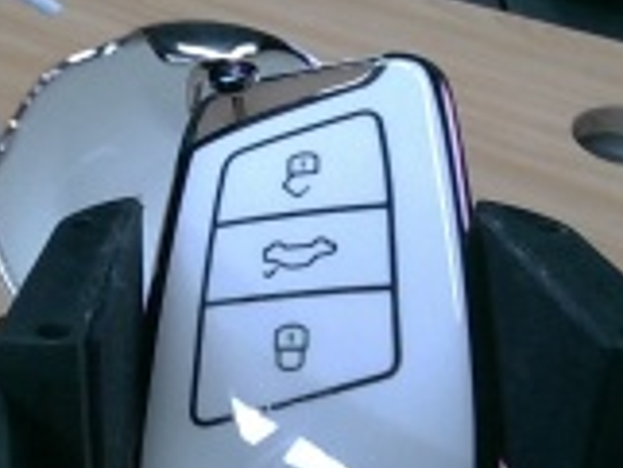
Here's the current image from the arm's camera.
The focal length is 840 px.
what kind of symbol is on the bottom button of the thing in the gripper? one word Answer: padlock
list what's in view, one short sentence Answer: A white car key fob between two black gripper fingers, with a rounded white object with a shiny silver rim behind it on a wood-look surface.
camera distance: point x=377, y=152 less than point x=512, y=326? Answer: no
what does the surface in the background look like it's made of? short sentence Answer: It looks like light brown wood or a wood-look laminate.
